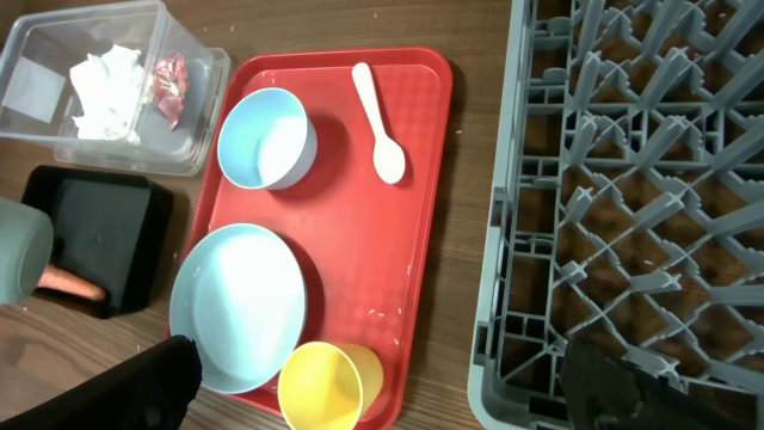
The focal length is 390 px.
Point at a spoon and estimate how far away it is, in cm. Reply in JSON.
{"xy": [388, 151], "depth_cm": 41.3}
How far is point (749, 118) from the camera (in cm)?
30.1
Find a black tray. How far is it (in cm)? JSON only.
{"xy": [108, 209], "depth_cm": 55.9}
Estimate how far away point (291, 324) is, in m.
0.415
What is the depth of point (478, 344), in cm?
26.2
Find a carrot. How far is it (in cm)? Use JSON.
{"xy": [56, 280], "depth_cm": 51.0}
